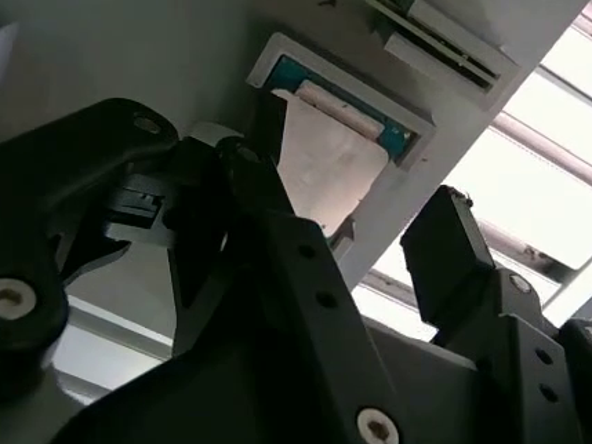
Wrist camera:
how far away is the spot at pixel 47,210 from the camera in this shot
8.0 cm
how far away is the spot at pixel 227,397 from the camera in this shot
7.1 cm
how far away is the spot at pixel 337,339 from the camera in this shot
7.6 cm
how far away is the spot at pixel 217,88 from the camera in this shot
17.1 cm
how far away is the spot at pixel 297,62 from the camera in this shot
15.5 cm
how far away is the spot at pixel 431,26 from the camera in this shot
13.6 cm
